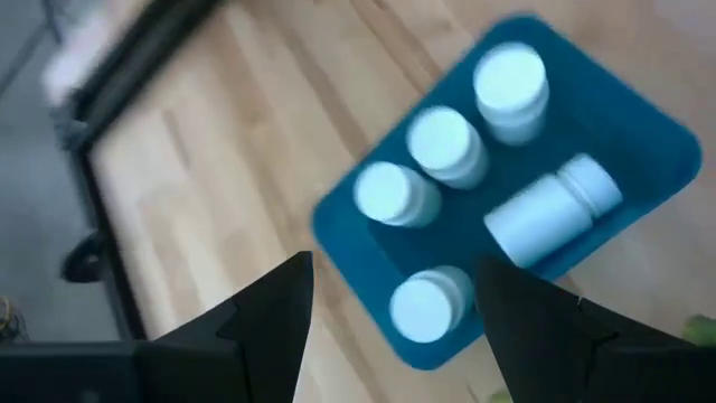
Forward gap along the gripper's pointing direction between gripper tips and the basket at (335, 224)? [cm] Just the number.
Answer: 13.5
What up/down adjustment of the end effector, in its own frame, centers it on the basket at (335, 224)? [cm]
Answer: 4.3 down
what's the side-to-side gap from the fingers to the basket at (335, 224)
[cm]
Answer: 2.9 to the left
